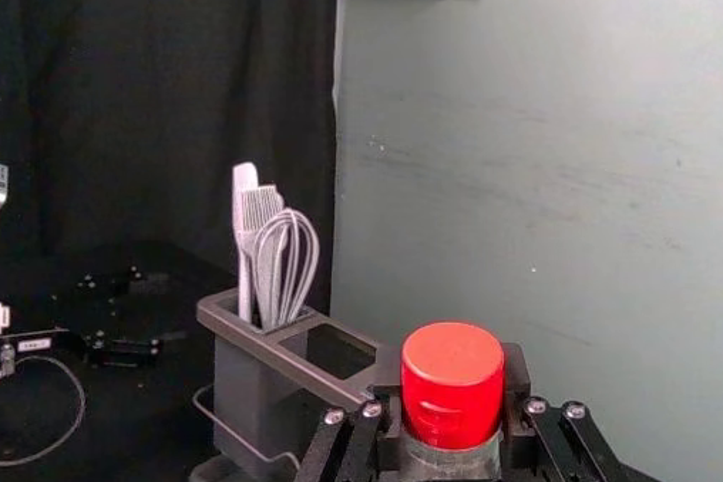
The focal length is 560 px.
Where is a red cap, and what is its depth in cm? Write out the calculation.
Position in the image: (450, 357)
Edges: (452, 323), (452, 448)
Size in pixels = 448 − 323 = 125 px
True size ≈ 2.9 cm
Depth = focal length × true size ÷ size in pixels = 560 × 2.9 ÷ 125 = 13.0 cm
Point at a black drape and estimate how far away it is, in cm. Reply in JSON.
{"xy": [147, 7], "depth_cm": 85.9}
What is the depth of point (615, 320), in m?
0.805
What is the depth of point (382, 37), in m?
0.993
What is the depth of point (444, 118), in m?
0.935
